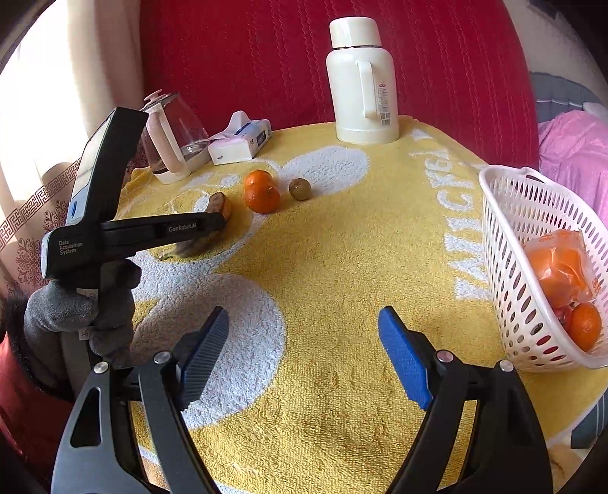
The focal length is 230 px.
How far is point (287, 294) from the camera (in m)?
0.18
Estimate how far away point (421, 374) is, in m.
0.07
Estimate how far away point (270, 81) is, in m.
0.68
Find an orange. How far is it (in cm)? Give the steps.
Pixel: (262, 198)
Edge pixels: (243, 197), (280, 197)
Span in the image = 280 - 243 = 37 px
Real span ≈ 4.1 cm
Distance from the camera = focal length · real span / span in the image = 230 · 4.1 / 37 = 25.5 cm
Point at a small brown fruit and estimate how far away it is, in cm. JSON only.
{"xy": [300, 189], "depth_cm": 26.2}
